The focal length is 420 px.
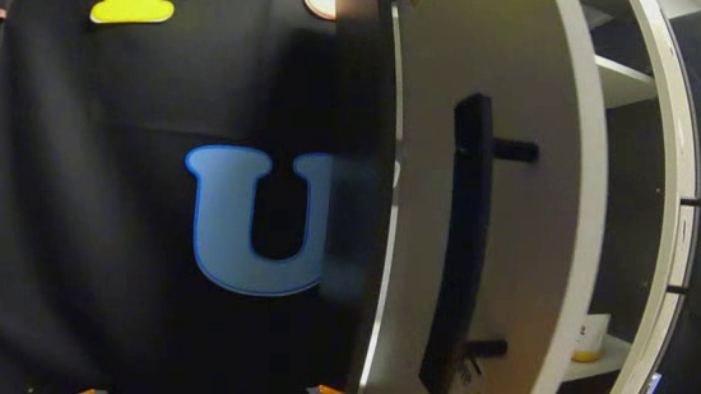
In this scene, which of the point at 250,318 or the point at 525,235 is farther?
the point at 250,318

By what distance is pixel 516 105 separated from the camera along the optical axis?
214mm

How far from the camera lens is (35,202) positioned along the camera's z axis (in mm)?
601

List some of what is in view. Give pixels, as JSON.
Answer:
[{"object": "white shoe", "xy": [590, 337]}]

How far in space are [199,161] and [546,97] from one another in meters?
0.637

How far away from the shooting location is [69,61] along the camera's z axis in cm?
62.9

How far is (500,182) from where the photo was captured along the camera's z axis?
23.1cm

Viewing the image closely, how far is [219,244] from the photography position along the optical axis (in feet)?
2.319

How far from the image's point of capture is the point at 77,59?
0.636m

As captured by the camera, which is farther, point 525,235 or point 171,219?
point 171,219

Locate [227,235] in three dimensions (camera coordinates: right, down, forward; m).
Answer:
(-0.221, 0.080, 0.711)

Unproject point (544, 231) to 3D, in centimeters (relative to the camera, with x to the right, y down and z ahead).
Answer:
(9.8, 1.7, 18.4)

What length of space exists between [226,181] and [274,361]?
0.409 m

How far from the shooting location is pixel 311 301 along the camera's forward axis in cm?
74.8

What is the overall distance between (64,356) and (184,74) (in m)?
0.706

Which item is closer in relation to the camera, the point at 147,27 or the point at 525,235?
the point at 525,235

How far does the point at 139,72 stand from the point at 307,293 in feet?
1.916

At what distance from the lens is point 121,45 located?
0.663m
